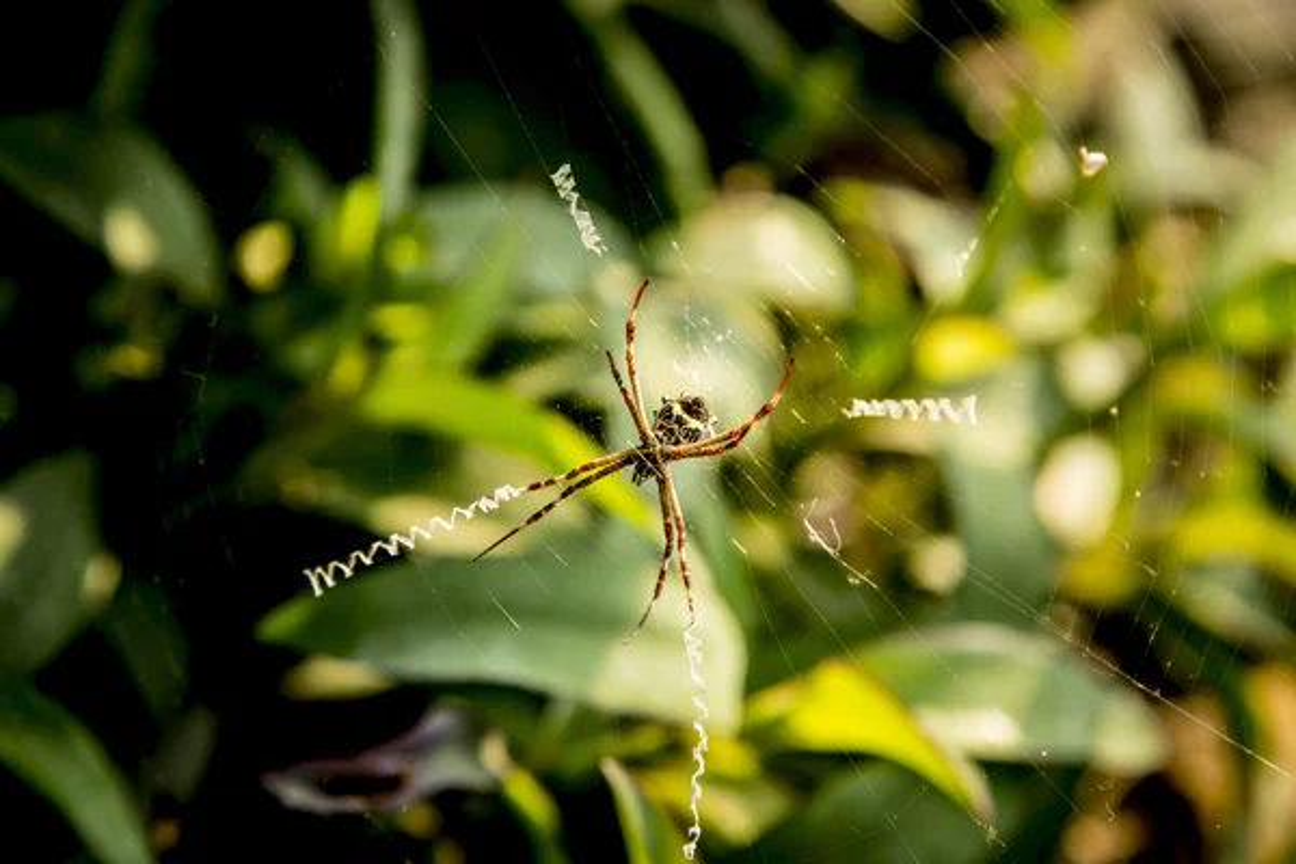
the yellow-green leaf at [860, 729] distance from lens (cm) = 20.1
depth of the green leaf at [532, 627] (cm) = 20.6
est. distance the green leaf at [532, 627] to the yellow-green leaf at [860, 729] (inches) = 2.0
